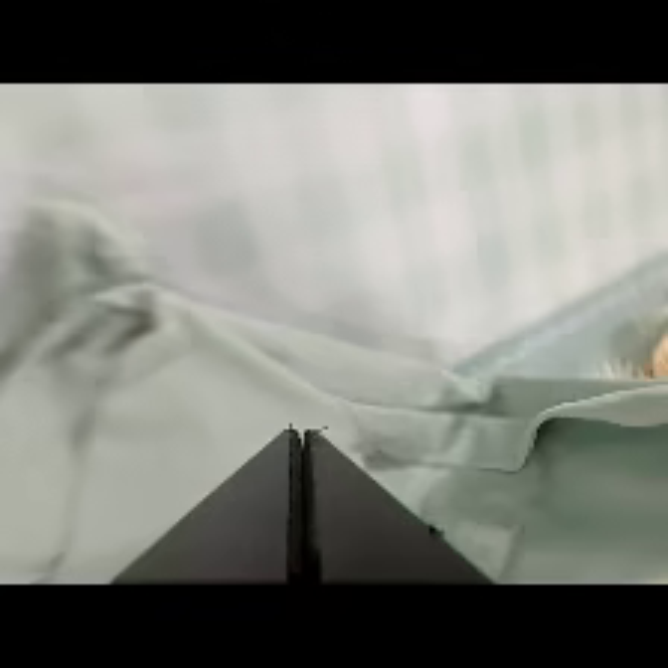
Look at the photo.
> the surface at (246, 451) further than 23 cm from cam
yes
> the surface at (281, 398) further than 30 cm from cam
yes
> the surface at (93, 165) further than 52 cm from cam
no
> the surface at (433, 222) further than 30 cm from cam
yes
